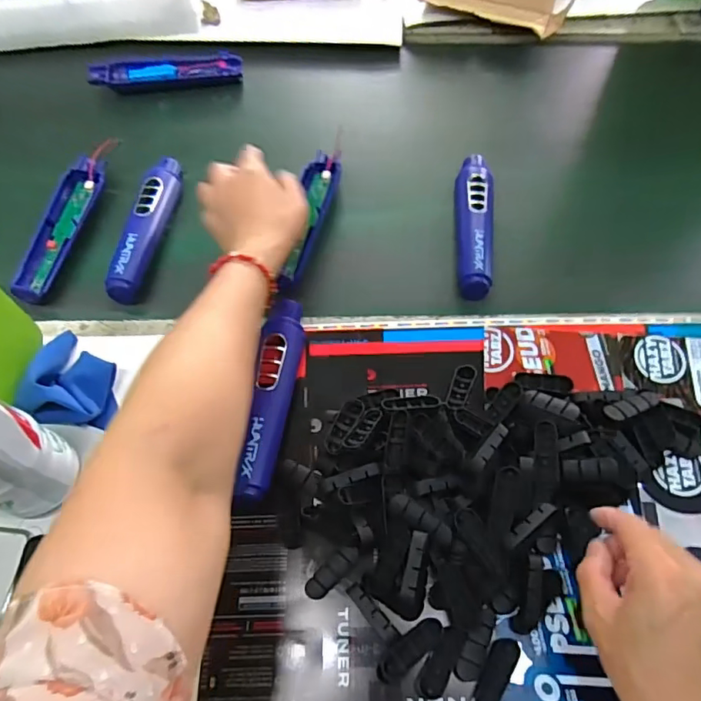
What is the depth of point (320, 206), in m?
0.507
